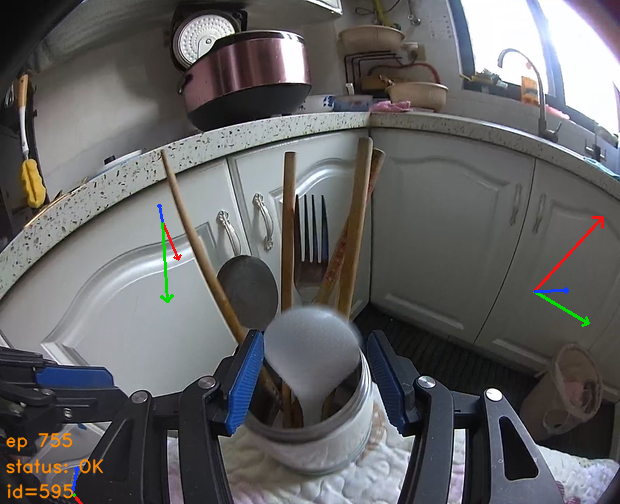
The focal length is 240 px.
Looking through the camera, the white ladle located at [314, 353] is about 11.4 cm away.
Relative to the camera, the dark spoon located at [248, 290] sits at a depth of 13.9 cm.
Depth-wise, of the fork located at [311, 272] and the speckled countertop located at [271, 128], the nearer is the fork.
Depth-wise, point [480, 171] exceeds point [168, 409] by 36.7 cm.
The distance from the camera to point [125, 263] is 24.3 cm.
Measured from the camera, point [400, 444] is 17.3 cm away.
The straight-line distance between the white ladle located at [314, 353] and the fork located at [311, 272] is 5.2 cm.
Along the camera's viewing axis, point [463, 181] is 47.7 cm out.
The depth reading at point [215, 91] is 34.4 cm.
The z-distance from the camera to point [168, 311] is 31.3 cm.
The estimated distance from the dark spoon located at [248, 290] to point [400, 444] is 19.5 cm.
